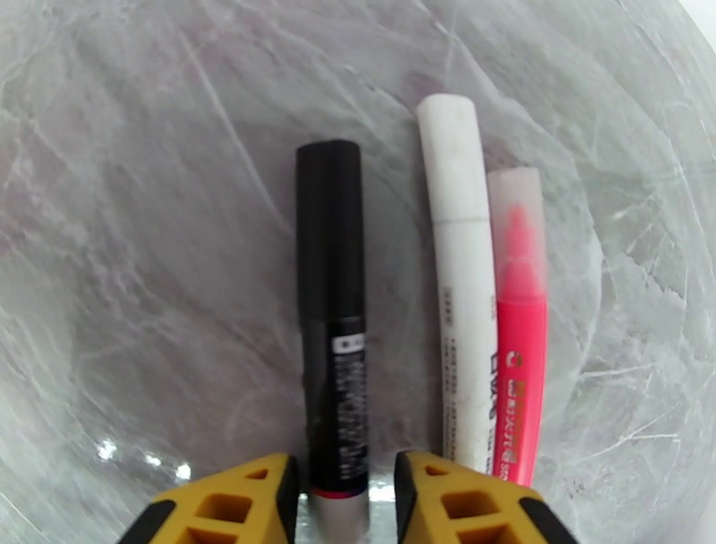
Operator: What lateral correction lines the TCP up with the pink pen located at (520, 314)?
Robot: 1.7 inches to the right
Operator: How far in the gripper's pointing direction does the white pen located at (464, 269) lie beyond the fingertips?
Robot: 0.7 inches
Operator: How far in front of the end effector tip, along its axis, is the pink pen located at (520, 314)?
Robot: 0.8 inches
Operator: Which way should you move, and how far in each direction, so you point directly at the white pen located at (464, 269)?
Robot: 0.9 inches to the right, then 1.9 inches up
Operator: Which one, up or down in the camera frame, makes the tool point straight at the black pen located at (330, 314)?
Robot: up
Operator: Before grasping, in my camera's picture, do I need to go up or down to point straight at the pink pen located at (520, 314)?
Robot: up
